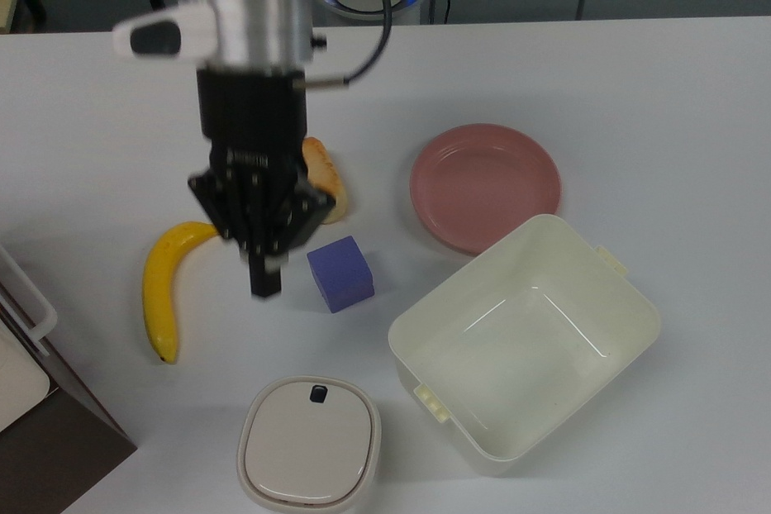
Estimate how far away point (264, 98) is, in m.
0.496
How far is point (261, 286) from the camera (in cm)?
57.2
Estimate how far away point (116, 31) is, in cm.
46.3
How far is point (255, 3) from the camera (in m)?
0.465
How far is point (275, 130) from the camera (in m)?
0.507
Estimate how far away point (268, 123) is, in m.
0.502
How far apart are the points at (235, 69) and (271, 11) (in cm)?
4.7
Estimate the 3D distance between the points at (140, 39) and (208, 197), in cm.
13.4
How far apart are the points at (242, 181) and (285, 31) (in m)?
0.117
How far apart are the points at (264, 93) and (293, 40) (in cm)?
4.0
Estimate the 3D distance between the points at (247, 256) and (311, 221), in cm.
7.5
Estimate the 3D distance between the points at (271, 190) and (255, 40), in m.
0.106
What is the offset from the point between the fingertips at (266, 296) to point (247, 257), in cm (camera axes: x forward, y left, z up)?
-1.3, 1.2, 3.0
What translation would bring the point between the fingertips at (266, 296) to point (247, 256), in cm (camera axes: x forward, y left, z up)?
-1.3, 1.2, 3.1
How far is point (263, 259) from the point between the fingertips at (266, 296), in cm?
3.6
